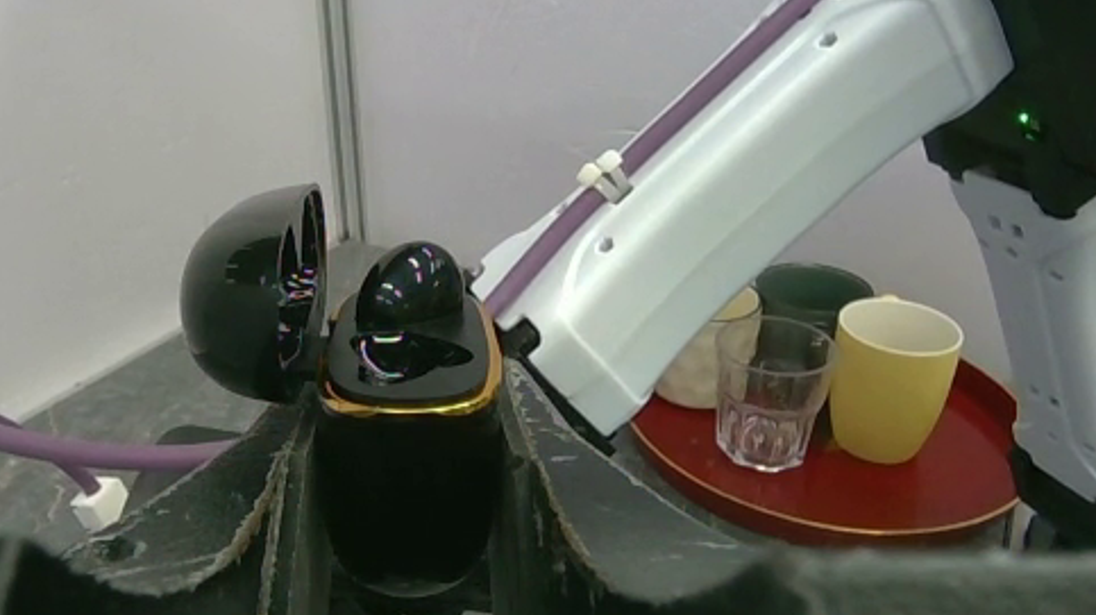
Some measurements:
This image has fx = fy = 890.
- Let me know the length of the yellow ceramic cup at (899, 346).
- 118 mm
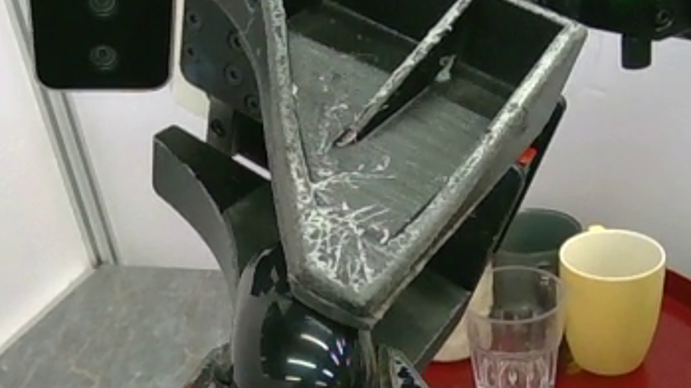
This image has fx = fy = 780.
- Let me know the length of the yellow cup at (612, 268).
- 120 mm
